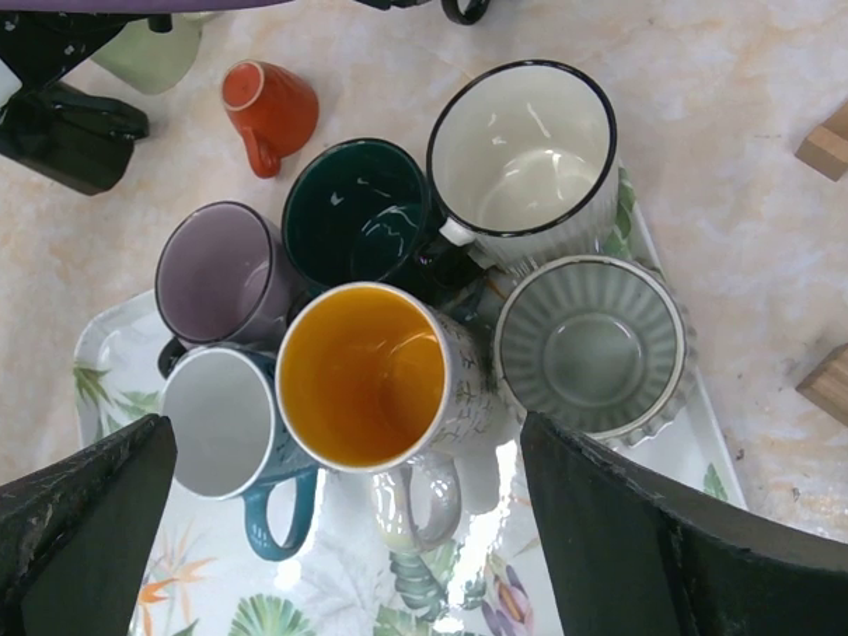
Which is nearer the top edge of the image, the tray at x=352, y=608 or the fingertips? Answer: The fingertips
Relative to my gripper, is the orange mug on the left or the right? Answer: Left
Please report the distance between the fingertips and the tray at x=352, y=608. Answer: Around 28.7 cm
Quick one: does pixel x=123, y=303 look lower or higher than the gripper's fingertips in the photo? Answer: Higher
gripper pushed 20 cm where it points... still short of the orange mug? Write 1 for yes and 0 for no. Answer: 1
